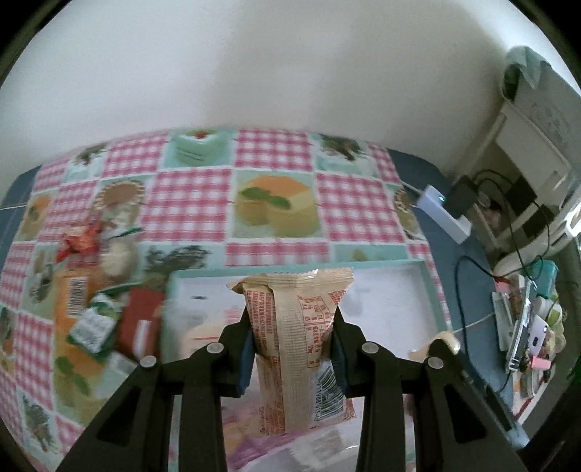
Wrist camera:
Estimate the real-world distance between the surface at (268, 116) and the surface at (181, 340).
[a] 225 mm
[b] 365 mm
b
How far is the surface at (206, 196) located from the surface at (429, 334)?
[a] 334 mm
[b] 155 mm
a
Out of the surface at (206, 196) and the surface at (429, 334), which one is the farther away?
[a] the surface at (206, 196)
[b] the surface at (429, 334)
a
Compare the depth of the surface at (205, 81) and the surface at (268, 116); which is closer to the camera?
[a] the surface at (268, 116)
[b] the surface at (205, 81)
b
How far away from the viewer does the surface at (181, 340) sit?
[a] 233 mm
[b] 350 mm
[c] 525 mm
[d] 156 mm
d
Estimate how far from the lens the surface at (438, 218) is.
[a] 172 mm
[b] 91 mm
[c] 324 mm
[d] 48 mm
c
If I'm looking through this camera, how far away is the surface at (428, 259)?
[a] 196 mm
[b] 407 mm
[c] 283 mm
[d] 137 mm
c
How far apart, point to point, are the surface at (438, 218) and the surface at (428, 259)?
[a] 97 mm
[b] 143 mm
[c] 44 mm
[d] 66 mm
a
